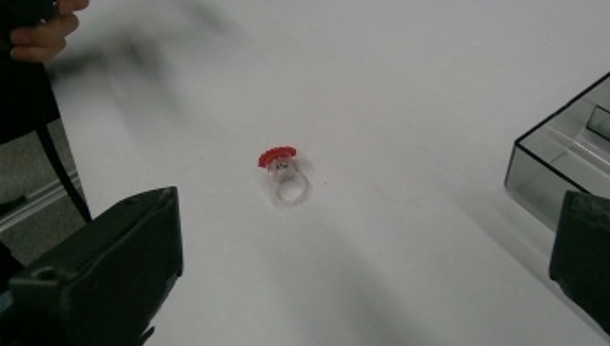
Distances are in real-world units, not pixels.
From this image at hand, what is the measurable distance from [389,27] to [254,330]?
0.239m

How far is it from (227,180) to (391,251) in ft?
0.372

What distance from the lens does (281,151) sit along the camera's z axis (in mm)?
227

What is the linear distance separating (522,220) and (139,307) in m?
0.179

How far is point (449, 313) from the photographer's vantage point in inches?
6.61

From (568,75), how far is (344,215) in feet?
0.538

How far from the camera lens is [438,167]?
21.3 centimetres

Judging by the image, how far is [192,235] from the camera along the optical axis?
0.230 m

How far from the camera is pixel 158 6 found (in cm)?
42.3

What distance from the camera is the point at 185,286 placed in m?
0.211

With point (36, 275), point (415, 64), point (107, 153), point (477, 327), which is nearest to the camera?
point (36, 275)

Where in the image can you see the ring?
(281,174)

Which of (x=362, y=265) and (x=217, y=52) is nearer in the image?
(x=362, y=265)

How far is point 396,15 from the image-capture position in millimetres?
308

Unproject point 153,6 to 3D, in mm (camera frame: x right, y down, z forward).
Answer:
(-165, -182, 426)

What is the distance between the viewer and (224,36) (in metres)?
0.352

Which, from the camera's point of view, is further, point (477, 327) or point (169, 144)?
point (169, 144)

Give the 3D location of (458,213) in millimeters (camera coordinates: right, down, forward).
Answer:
(79, 21, 194)
